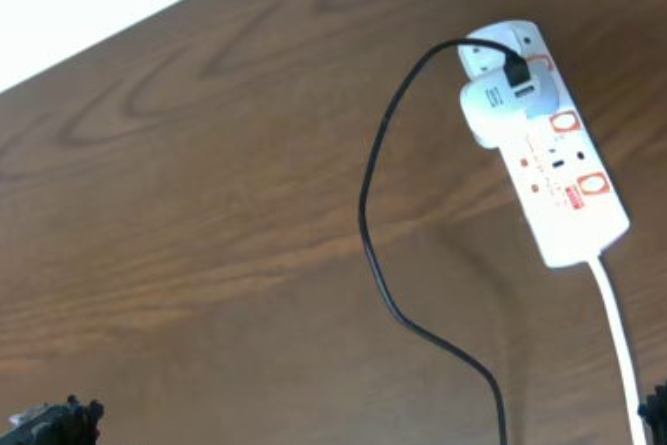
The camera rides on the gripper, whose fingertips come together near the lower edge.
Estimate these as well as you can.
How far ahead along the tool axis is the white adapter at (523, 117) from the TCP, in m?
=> 0.334 m
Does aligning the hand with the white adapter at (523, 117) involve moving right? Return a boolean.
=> true
